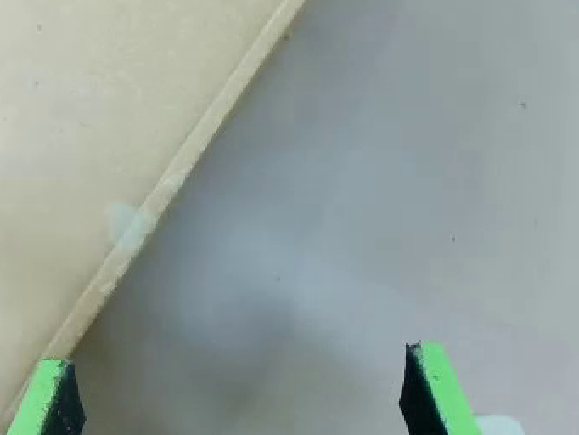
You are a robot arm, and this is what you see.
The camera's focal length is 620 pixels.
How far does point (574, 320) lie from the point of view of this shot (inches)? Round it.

12 inches

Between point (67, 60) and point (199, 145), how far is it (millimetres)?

40 millimetres

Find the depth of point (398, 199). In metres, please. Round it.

0.28 metres

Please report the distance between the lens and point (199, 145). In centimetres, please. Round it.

16 centimetres

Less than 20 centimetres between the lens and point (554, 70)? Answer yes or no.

no

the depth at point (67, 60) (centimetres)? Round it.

14 centimetres

